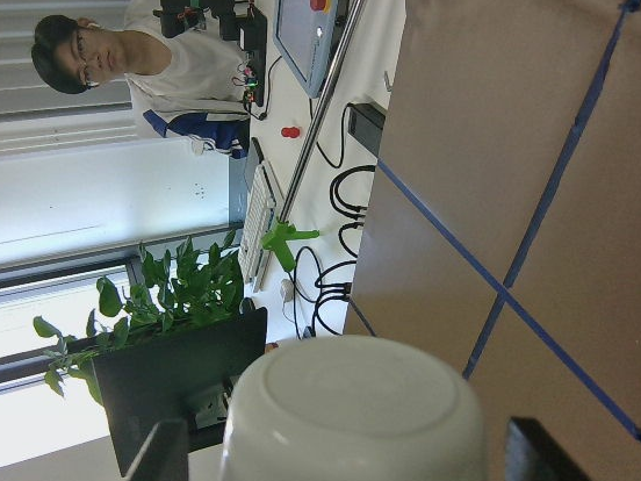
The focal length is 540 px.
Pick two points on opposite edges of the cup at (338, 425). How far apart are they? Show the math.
Physical size ≈ 5.7 cm
Edge pixels: (227, 425), (484, 425)
Apparent size = 484 − 227 = 257 px
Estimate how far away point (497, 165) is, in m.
0.477
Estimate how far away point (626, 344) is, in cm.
39.0
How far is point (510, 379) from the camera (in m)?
0.513
